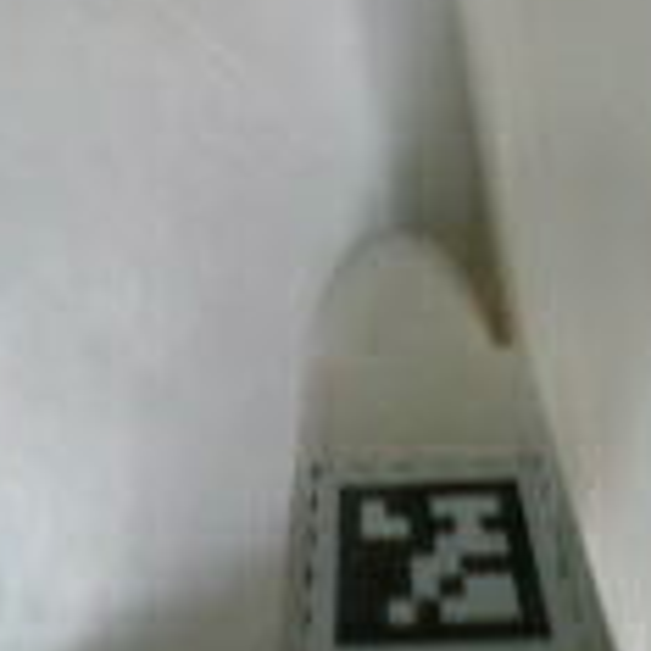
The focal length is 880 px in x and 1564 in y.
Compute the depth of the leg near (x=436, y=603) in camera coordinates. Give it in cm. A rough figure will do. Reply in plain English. I'd say 8 centimetres.
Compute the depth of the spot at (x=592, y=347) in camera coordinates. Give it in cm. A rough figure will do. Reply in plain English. I'd say 12 centimetres.
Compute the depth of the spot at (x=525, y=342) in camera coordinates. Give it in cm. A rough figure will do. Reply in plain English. I'd say 12 centimetres.
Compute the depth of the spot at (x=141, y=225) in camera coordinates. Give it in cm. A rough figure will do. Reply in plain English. I'd say 15 centimetres.
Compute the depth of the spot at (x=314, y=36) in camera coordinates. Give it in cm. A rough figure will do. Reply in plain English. I'd say 14 centimetres.
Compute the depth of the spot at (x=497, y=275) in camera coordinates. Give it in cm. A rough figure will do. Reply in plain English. I'd say 14 centimetres.
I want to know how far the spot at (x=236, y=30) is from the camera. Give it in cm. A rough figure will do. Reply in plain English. The depth is 14 centimetres.
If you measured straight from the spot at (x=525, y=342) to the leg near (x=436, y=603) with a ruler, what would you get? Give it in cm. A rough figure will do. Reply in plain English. Roughly 5 centimetres in a straight line.
